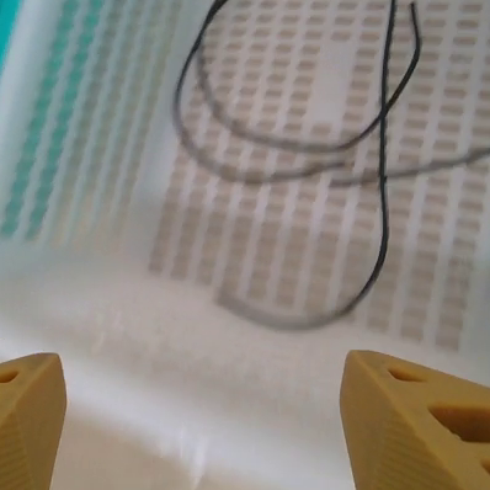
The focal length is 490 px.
[request] Left or right in the image: which way should the white basket @ (99, 245) be moved to line up with the gripper?
[reply] right
[request] Along the gripper's pointing axis, does a displacement of 8cm bring the fingertips beyond the plane level with the white basket @ (99, 245)? True or false?
[reply] False.
